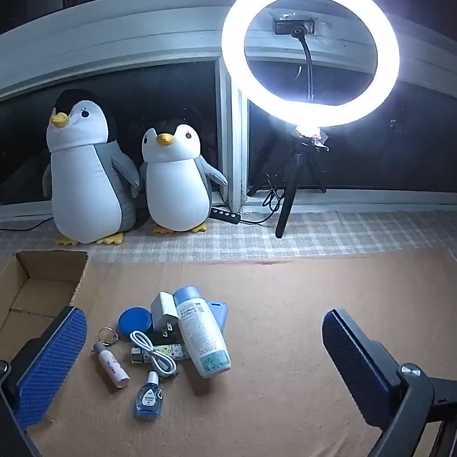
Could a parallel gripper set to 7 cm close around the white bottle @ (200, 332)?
yes
